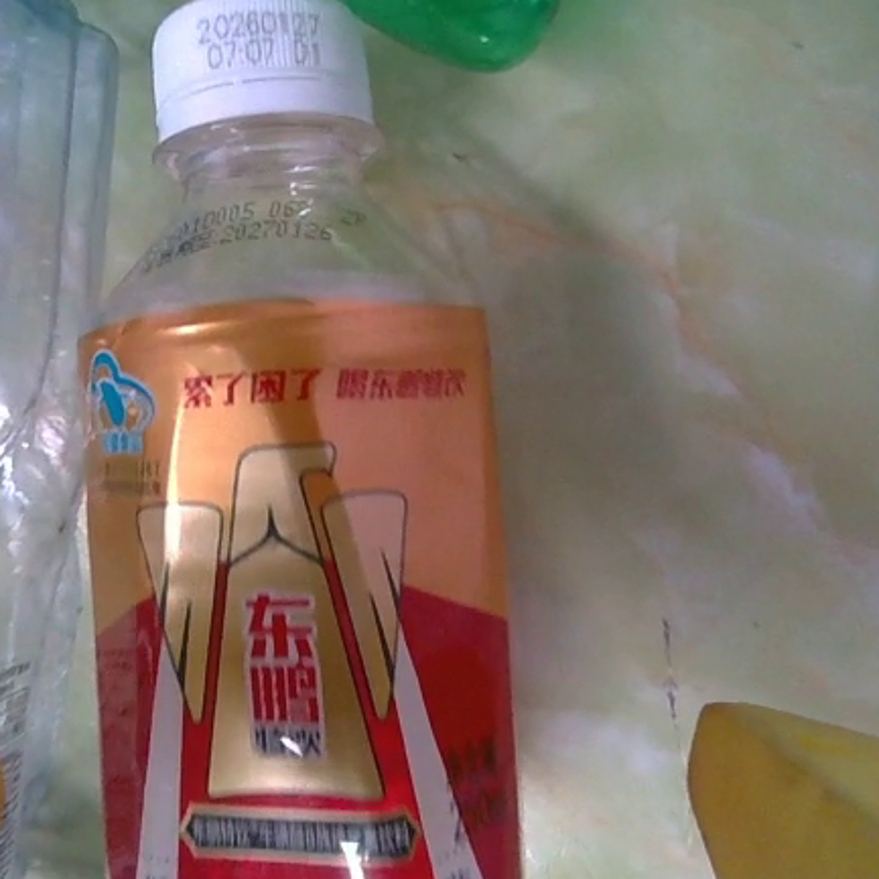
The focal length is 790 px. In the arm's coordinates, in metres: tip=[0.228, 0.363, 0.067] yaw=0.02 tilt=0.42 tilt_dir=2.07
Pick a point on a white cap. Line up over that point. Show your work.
White cap: at (252, 49)
Where the gripper would land: (343, 751)
Error right in the picture ≈ -0.010 m
Error up in the picture ≈ 0.084 m
Picture right, in the arm's axes = (cos(yaw), sin(yaw)) = (cos(0.02), sin(0.02)) = (1.000, 0.020)
Picture up, in the arm's axes = (-sin(yaw), cos(yaw)) = (-0.020, 1.000)
Move = error right × picture right + error up × picture up = -0.010 × (1.000, 0.020) + 0.084 × (-0.020, 1.000) = (-0.012, 0.084) m
New position = tip + move = (0.228, 0.363) + (-0.012, 0.084) = (0.216, 0.447) m
Distance to move = √((-0.012)² + 0.084²) = 0.085 m
Lined up before the move (within 0.02 m)? 0.085 ≥ 0.02, so no
